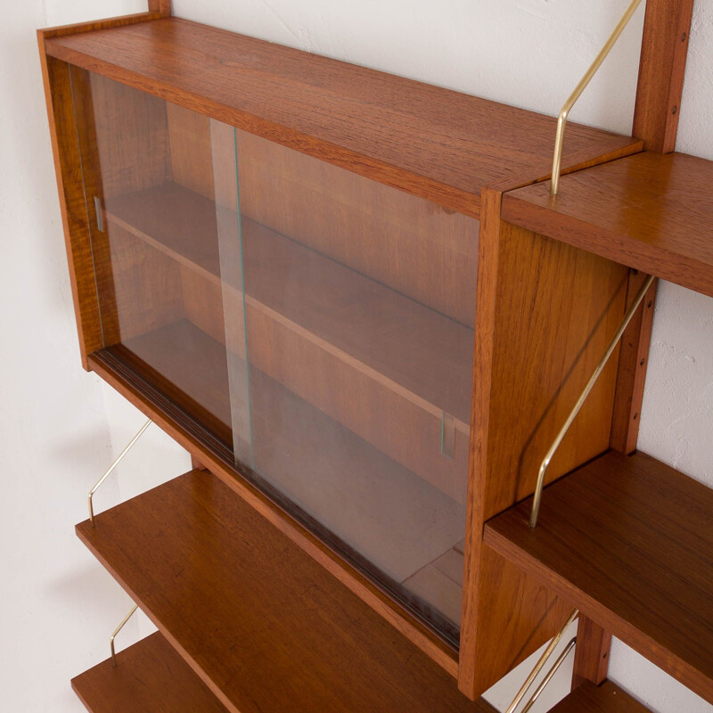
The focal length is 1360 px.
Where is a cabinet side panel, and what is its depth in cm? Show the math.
Location: (527, 420)
Opposite edges: (487, 687), (555, 241)
Size in pixels = √((555 - 487)² + (687 - 241)²) = 451 px
True size ≈ 44.2 cm
Distance = focal length × true size / size in pixels = 1360 × 44.2 / 451 = 133.3 cm
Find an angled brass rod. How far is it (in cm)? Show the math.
Location: (581, 401)
Opposite edges: (529, 524), (651, 274)
Size in pixels = √((651 - 529)² + (524 - 274)²) = 278 px
True size ≈ 27.2 cm
Distance = focal length × true size / size in pixels = 1360 × 27.2 / 278 = 133.1 cm
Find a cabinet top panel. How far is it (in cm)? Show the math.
Location: (339, 107)
Opposite edges: (49, 36), (633, 151)
Size in pixels = √((633 - 49)² + (151 - 36)²) = 595 px
True size ≈ 62.9 cm
Distance = focal length × true size / size in pixels = 1360 × 62.9 / 595 = 143.8 cm
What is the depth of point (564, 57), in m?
1.389
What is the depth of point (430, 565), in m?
1.467
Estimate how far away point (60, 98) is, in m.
1.796
